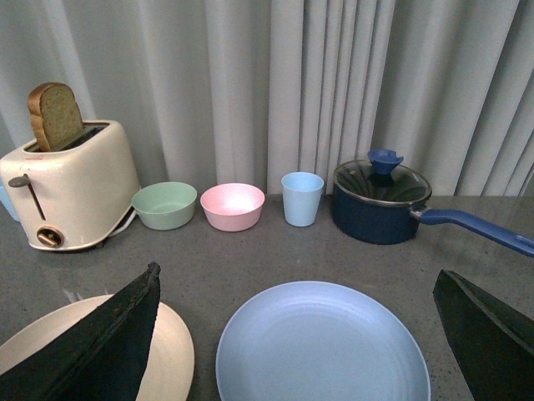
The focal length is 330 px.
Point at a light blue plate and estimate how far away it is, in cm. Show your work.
Location: (321, 346)
Opposite edges: (219, 340), (415, 340)
Span in pixels = 415 − 219 = 196 px
Actual span ≈ 22.2 cm
Depth = focal length × actual span ÷ span in pixels = 330 × 22.2 ÷ 196 = 37.4 cm
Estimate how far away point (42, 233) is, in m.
0.497
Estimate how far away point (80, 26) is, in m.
0.550
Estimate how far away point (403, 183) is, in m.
0.579
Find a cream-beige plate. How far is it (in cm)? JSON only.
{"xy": [176, 352], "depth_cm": 36.6}
